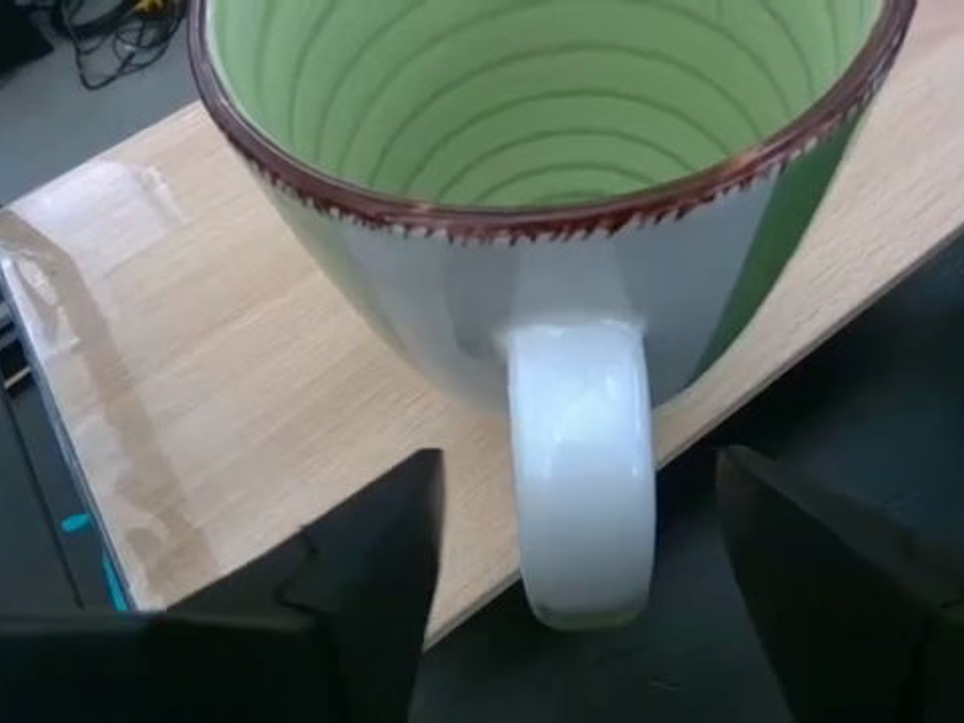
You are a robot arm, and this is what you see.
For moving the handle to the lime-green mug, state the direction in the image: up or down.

up

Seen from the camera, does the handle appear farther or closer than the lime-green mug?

closer

